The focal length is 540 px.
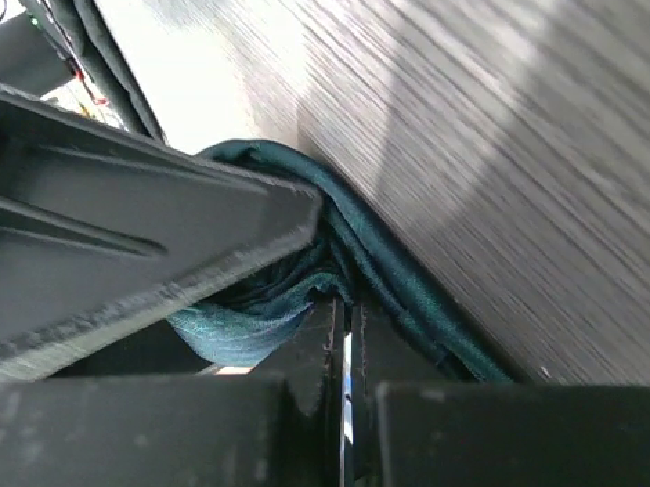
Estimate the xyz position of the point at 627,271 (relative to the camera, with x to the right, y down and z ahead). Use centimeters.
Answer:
(3.5, 0.3, 6.0)

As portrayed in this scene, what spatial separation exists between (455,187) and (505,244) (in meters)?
0.011

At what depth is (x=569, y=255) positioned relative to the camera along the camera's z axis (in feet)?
0.222

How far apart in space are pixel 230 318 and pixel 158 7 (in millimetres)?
97

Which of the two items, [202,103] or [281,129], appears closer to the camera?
[281,129]

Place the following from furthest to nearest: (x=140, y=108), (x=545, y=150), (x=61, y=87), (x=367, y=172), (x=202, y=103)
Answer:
(x=61, y=87) → (x=140, y=108) → (x=202, y=103) → (x=367, y=172) → (x=545, y=150)

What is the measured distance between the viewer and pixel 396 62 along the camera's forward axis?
0.073m

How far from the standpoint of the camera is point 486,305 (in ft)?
0.327

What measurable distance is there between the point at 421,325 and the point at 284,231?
0.036m

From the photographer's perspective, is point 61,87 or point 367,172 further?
point 61,87

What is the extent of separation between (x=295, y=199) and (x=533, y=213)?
0.214 ft

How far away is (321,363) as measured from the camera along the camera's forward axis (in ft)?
0.294

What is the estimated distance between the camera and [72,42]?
283mm

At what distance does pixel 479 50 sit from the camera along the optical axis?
5.8 centimetres

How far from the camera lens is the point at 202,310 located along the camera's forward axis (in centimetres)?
13.6

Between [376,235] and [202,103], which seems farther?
[202,103]

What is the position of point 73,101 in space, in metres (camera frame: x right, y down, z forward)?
(-0.229, -0.130, 0.507)

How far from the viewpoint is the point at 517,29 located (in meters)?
0.051

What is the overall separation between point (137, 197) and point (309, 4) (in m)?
0.064

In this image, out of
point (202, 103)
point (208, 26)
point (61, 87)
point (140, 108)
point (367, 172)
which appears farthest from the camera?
point (61, 87)

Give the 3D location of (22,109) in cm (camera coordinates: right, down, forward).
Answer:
(-6.6, -2.9, 12.2)

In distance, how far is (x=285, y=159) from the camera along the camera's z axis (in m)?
0.129

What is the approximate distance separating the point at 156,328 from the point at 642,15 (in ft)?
0.503
